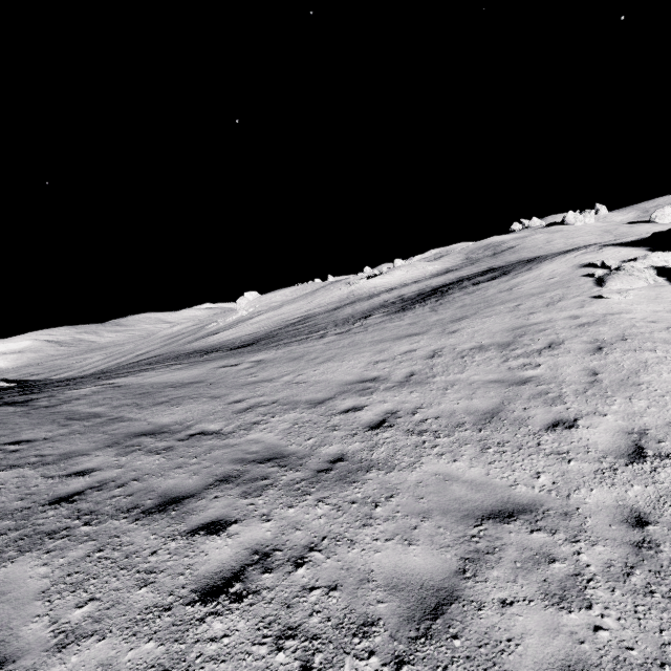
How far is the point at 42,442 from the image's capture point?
8.88 meters

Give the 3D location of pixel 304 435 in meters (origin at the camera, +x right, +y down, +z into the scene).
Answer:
(-0.67, 2.17, 7.27)

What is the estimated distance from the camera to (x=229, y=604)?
3473mm

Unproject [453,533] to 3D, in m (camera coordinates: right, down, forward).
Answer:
(1.43, 2.40, 4.07)

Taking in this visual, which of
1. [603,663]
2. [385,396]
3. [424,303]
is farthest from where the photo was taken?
[424,303]

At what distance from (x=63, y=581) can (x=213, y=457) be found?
2.99 metres

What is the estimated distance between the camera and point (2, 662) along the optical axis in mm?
3137

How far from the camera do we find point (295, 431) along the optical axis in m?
7.53

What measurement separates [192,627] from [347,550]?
1.72 m

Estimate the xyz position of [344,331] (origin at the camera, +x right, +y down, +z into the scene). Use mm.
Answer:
(487, -201, 18344)

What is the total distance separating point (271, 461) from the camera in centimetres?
637

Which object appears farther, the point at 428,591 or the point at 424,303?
the point at 424,303

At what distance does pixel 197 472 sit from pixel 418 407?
15.5 ft

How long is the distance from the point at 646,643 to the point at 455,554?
157cm

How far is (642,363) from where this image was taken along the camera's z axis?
23.5ft

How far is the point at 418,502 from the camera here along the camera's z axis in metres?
4.68

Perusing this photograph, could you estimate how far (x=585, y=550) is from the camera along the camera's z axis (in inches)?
142

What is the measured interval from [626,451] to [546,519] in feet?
6.51

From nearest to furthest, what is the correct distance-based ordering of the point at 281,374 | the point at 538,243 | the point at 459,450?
the point at 459,450 → the point at 281,374 → the point at 538,243

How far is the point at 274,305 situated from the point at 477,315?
46424 millimetres

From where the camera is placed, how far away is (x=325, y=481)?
5441mm

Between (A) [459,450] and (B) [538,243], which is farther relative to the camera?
(B) [538,243]

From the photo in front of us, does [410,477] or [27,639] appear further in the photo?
[410,477]
